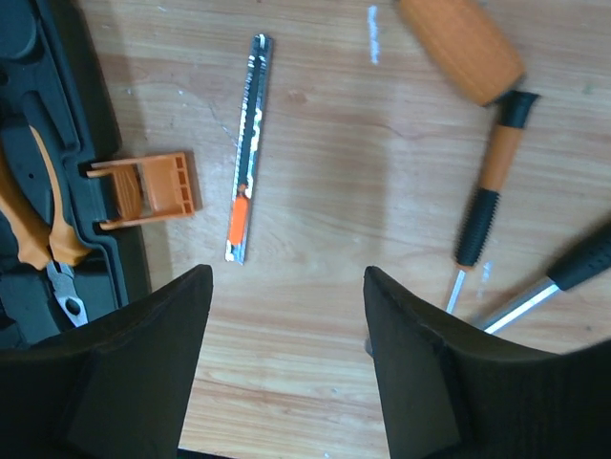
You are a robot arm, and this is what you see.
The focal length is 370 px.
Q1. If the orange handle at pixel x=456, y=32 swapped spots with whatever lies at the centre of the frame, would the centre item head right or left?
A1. right

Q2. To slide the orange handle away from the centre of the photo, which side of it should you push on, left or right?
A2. left

